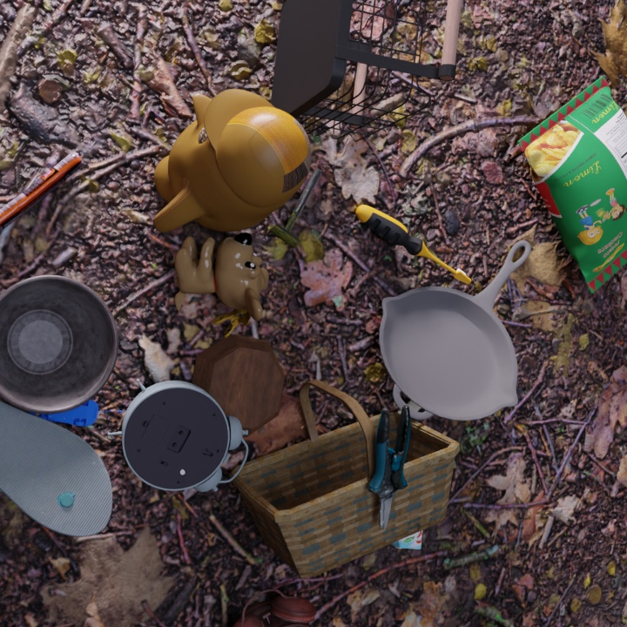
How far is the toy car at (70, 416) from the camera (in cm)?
90.8
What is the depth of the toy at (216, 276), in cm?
93.7
